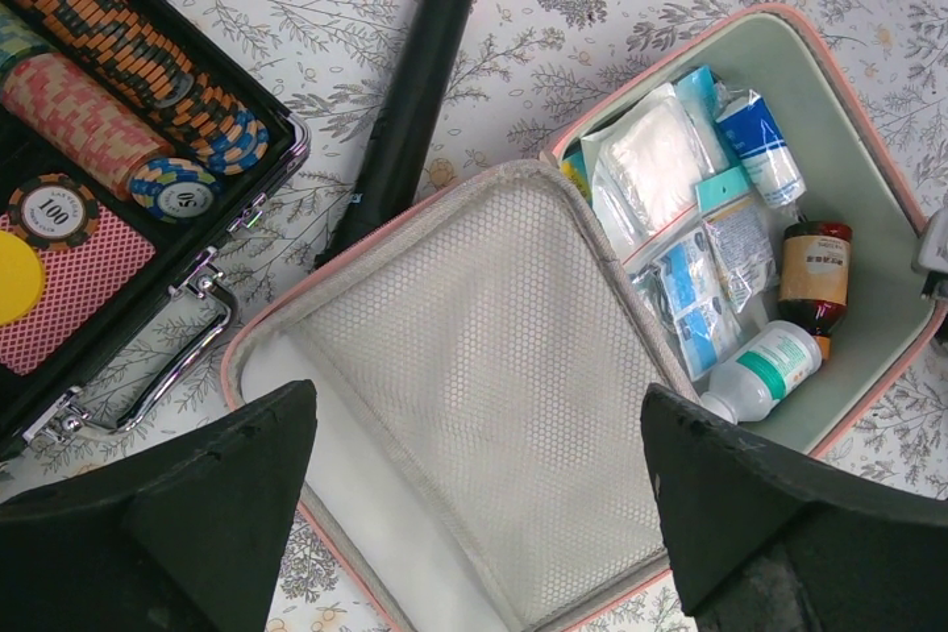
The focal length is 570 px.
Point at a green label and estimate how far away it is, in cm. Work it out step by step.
Pixel: (752, 361)
Opposite edges: (745, 353), (785, 393)
Apparent size = √((785 - 745)² + (393 - 353)²) = 57 px
Physical size ≈ 3.7 cm
Distance from the camera = focal length × physical size / apparent size = 570 × 3.7 / 57 = 37.0 cm
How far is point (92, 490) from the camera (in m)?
0.075
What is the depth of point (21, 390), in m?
0.278
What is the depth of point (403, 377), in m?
0.306
